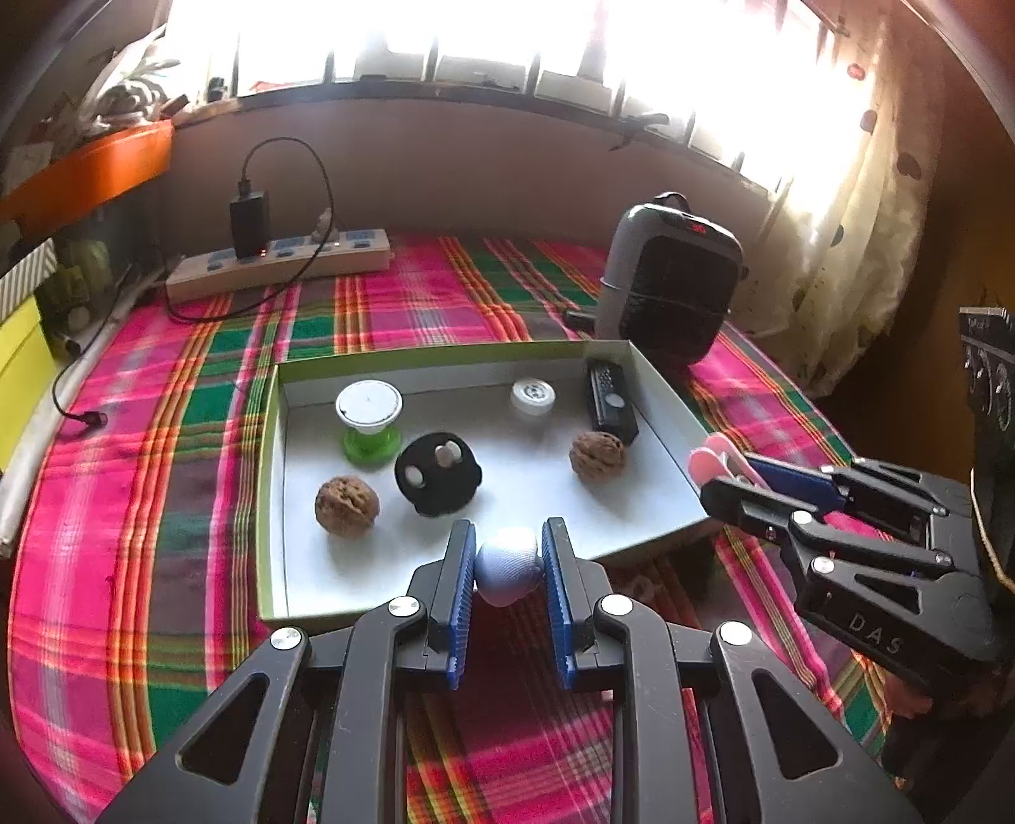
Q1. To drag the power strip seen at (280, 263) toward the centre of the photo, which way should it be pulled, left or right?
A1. Right

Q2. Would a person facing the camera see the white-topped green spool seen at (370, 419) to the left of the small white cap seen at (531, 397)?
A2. No

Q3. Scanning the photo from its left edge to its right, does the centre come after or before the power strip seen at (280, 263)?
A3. After

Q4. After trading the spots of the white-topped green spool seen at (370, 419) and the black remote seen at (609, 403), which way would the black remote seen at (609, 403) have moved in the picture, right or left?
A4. Left

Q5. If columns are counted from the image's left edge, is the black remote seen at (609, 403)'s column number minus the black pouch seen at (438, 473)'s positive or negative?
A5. Positive

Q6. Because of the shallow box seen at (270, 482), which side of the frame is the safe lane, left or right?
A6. Right

